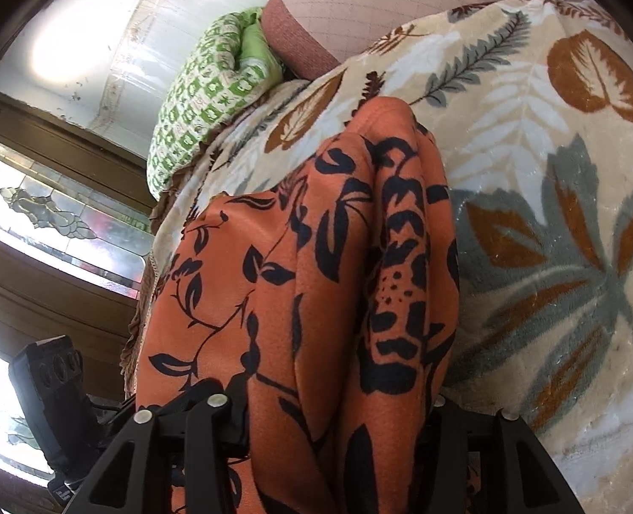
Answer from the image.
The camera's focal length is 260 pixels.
Operator: Of the two, the spot at pixel (x=361, y=245) and the spot at pixel (x=487, y=109), which is closest to the camera?
Robot: the spot at pixel (x=361, y=245)
Operator: Of the two, the spot at pixel (x=133, y=180) and the spot at pixel (x=377, y=430), which is closest to the camera?
Robot: the spot at pixel (x=377, y=430)
Operator: Of the two, the spot at pixel (x=135, y=287) and the spot at pixel (x=296, y=304), which is closest to the camera?
Robot: the spot at pixel (x=296, y=304)
